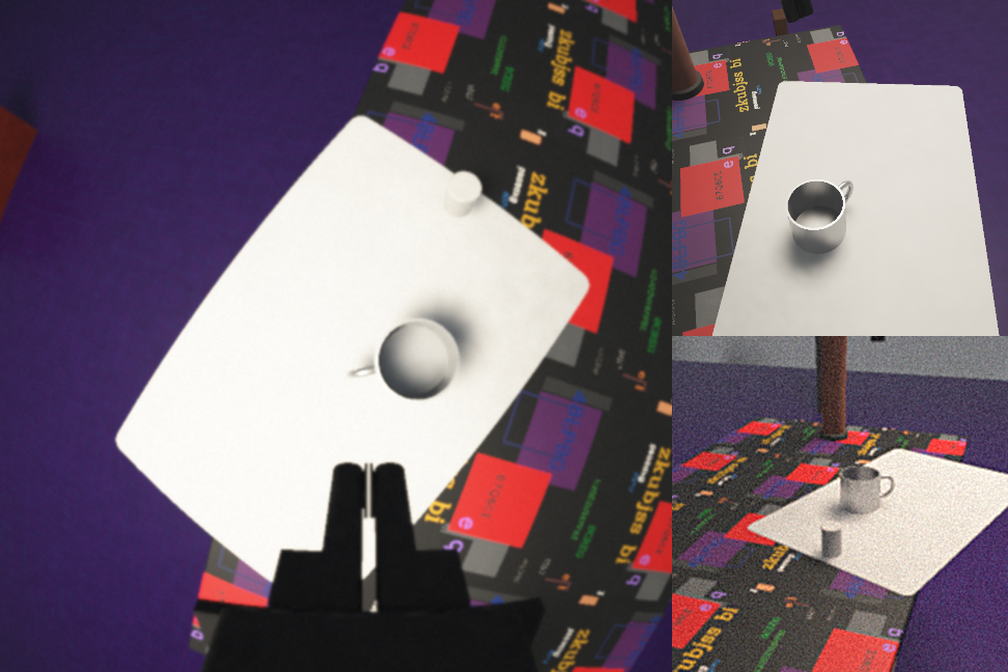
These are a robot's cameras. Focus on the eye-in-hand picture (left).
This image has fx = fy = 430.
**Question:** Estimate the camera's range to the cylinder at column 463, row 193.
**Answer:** Somewhere near 472 millimetres.

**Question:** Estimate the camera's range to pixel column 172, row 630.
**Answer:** Somewhere near 1255 millimetres.

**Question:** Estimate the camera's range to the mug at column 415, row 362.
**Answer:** Somewhere near 525 millimetres.

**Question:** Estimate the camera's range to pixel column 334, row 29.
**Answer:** Somewhere near 1286 millimetres.

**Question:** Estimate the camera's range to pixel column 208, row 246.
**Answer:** Somewhere near 1294 millimetres.

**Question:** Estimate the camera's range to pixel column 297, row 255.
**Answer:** Somewhere near 557 millimetres.

